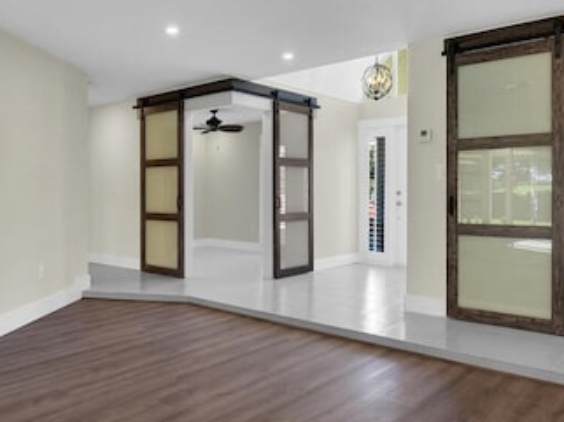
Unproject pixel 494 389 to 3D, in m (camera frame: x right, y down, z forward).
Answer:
(1.34, 1.15, 3.55)

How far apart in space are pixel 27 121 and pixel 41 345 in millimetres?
2154

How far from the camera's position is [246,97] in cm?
631

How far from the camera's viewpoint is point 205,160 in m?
10.2

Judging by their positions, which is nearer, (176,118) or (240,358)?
(240,358)

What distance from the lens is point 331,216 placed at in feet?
26.4

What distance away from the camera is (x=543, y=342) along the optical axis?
4.44 m

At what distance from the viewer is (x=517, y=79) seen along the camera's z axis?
475cm

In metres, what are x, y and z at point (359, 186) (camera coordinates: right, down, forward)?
(1.21, -0.42, 8.58)

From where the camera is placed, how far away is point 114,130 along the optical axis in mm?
7708

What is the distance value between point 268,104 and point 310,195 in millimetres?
1453

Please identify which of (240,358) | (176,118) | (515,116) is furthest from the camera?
(176,118)

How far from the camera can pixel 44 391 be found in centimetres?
306

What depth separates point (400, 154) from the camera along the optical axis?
8408 millimetres

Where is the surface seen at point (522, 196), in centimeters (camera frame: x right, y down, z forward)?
(206, -13, 480)

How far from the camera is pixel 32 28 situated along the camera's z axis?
4.16 meters

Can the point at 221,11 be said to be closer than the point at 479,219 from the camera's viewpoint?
Yes

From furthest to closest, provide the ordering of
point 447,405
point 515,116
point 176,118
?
point 176,118
point 515,116
point 447,405

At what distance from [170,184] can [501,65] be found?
13.6 ft

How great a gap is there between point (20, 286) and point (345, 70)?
5838mm

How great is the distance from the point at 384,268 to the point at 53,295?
5012 millimetres

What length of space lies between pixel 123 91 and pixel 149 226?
2017mm

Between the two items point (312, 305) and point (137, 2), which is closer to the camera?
point (137, 2)
